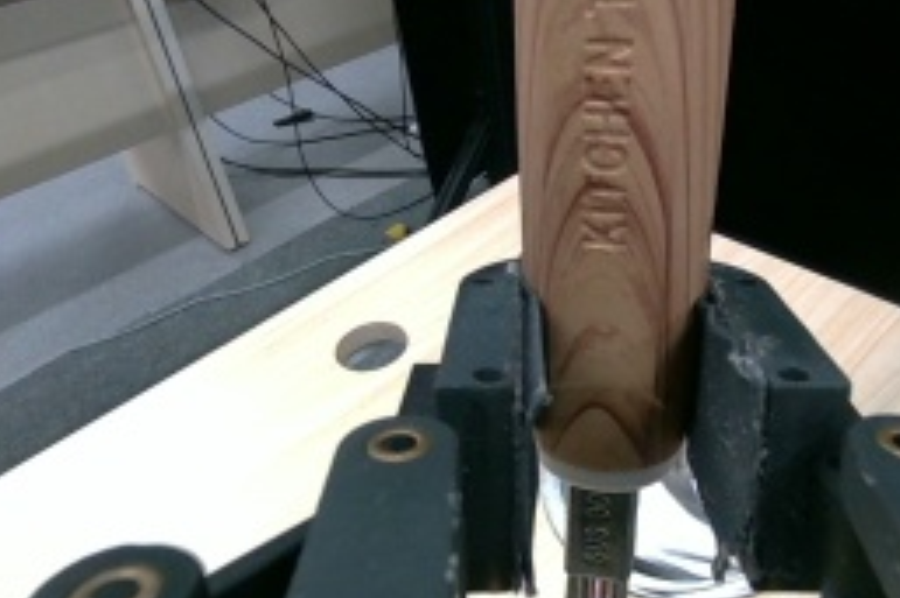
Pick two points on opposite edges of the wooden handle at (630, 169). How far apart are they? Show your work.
Physical span: about 2.3 cm
Endpoints: (520, 169), (716, 169)
Span in pixels = 716 - 520 = 196 px
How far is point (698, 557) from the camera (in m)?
0.38
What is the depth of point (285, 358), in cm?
51.6
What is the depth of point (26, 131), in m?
1.38
